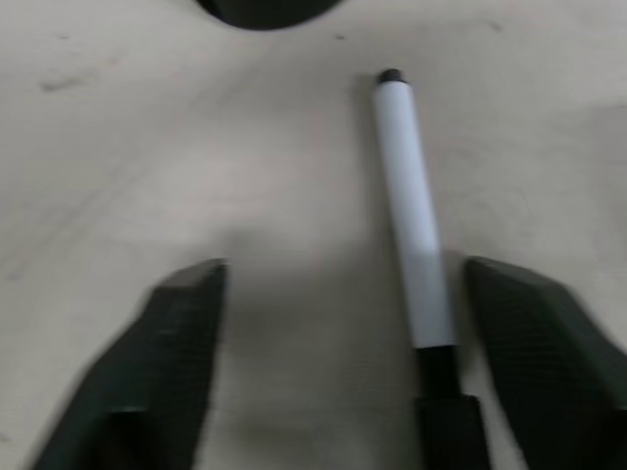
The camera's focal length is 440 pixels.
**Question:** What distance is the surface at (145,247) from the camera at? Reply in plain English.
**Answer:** I'd estimate 5 inches.

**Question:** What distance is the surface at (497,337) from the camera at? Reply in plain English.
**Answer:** I'd estimate 3 inches.

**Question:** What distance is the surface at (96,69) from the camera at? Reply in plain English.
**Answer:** I'd estimate 5 inches.

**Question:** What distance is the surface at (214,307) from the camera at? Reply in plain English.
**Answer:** I'd estimate 4 inches.

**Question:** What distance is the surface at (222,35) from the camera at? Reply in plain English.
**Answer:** I'd estimate 5 inches.

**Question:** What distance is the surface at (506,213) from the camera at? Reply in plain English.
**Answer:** I'd estimate 4 inches.

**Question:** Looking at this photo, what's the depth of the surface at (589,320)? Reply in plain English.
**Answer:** Depth: 3 inches.

